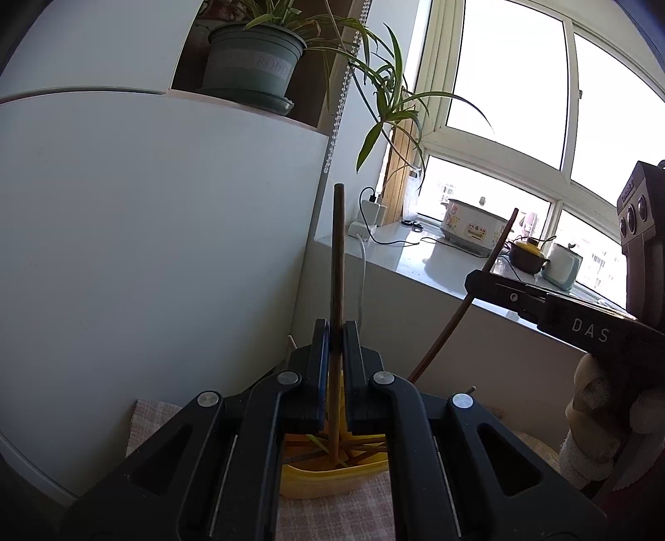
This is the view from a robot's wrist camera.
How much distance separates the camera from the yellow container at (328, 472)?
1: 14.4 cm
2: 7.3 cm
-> 1
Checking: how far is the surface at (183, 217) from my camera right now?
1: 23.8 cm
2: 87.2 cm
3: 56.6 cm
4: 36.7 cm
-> 1
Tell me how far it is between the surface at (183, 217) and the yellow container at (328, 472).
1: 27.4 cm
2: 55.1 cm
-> 1
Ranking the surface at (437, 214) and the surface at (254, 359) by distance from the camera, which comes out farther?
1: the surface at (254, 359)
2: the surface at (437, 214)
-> 2
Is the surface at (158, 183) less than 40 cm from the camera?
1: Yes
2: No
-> 1
